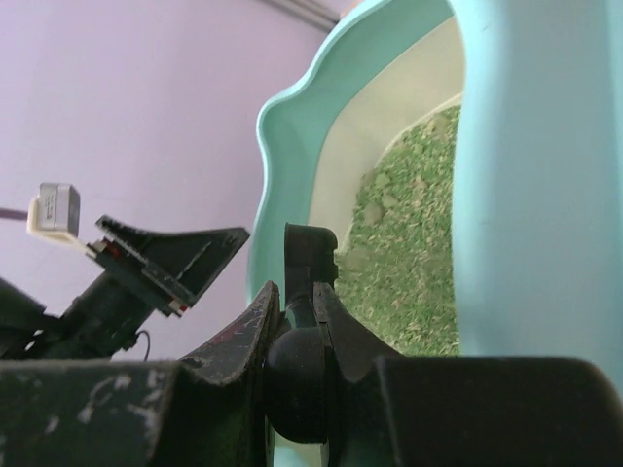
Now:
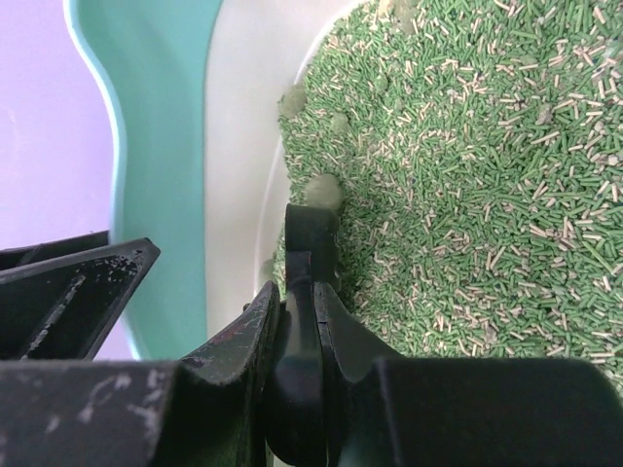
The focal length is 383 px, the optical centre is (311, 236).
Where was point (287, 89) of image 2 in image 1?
[368, 170]
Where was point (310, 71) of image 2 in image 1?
[383, 161]
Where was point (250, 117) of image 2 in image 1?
[342, 186]
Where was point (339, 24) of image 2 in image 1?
[405, 135]
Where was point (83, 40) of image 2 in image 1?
[262, 133]
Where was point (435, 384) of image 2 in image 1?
on the gripper
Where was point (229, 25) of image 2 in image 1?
[337, 131]
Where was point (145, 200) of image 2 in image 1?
[273, 222]
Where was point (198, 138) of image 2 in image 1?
[307, 194]
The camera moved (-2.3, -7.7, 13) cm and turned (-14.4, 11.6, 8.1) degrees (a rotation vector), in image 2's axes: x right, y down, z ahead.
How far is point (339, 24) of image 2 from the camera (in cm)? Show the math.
In image 1: (405, 135)
Lens distortion: small
Without the rotation = (405, 135) rotated by (14.4, -11.6, -8.1) degrees = (308, 18)
Shift in x = 308 - 339 = -31 px
Pixels from centre = 308 - 311 = -3 px
Depth = (focal length * move right - pixels from centre * move ahead) / shift = (383 * (-2.3) - (-3) * 13) / (-31) = (-880.9 - (-39)) / (-31) = -841.9 / (-31) = 27.2 cm
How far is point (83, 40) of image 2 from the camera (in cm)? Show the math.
In image 1: (262, 133)
Lens distortion: small
Without the rotation = (262, 133) rotated by (14.4, -11.6, -8.1) degrees = (145, 26)
Shift in x = 145 - 83 = 62 px
Pixels from centre = 145 - 311 = -166 px
Depth = (focal length * move right - pixels from centre * move ahead) / shift = (383 * (-2.3) - (-166) * 13) / 62 = (-880.9 - (-2158)) / 62 = 1277.1 / 62 = 20.6 cm
